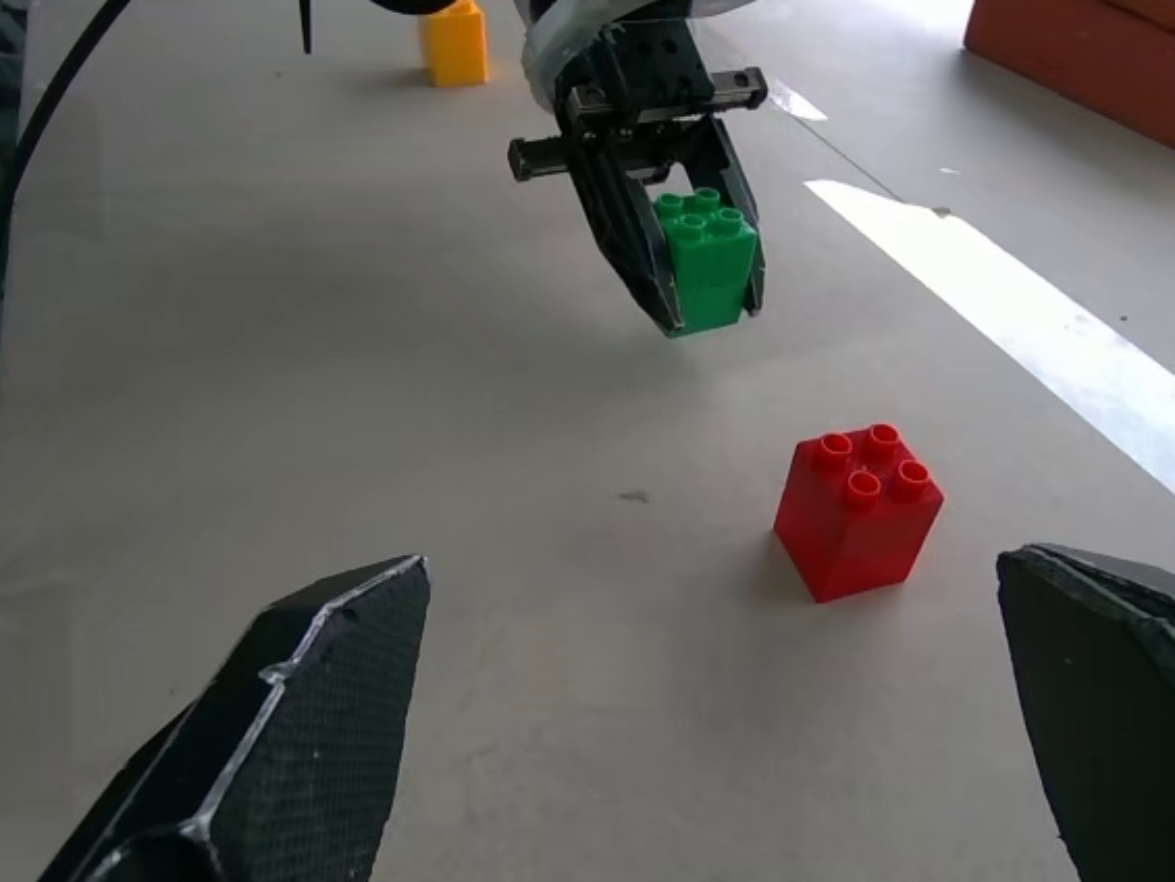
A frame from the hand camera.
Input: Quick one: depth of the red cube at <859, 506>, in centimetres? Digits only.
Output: 21.0
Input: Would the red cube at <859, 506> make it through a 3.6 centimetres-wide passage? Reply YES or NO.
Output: NO
